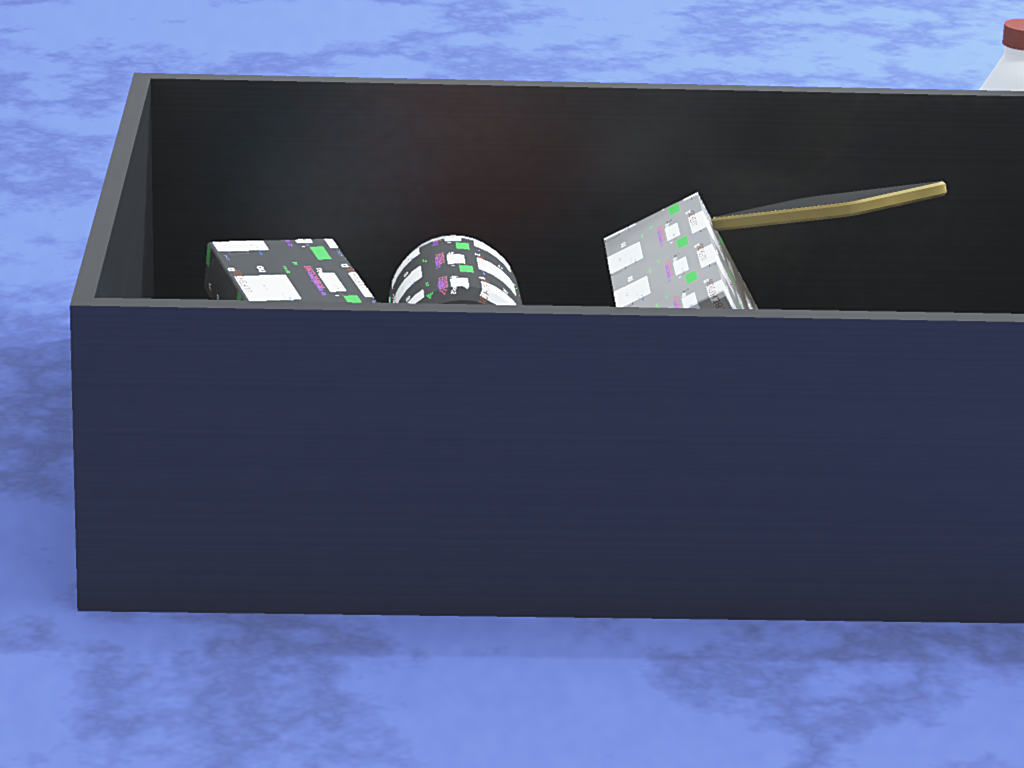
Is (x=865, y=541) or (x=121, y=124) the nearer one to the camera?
(x=865, y=541)

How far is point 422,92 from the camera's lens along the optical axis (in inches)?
74.32

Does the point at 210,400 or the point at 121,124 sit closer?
the point at 210,400

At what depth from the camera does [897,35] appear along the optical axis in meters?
2.64

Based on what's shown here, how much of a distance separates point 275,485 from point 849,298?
1.724ft

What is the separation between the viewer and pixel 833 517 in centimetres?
157.8

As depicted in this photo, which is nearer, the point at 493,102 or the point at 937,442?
the point at 937,442

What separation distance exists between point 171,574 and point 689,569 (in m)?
0.27

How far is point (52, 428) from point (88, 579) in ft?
0.79

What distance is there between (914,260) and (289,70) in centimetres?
72.3

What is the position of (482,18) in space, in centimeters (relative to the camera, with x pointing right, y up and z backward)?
(-2.6, 31.7, -265.1)

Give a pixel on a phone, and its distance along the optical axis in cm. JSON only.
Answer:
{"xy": [829, 206], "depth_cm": 174.3}

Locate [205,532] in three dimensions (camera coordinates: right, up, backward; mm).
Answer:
(-157, -76, -1569)

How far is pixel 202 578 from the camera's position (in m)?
1.58

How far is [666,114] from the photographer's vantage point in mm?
1899

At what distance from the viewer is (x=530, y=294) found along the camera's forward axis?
1.94 metres

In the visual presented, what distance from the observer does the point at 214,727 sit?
147.5cm

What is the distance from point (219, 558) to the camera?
1.57 m
